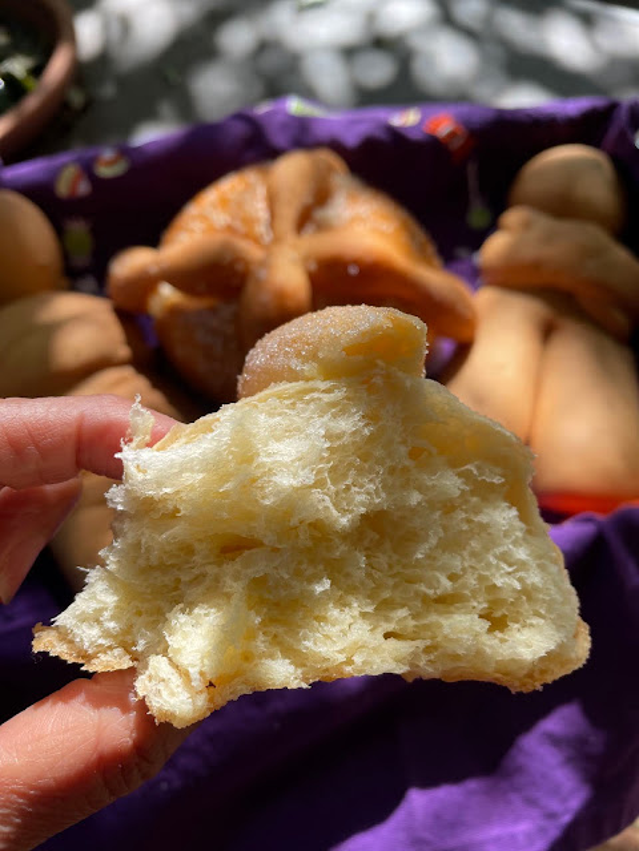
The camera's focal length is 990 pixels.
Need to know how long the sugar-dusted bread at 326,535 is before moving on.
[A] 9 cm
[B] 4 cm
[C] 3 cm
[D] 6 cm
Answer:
A
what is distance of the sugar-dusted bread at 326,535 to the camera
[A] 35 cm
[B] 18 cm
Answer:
B
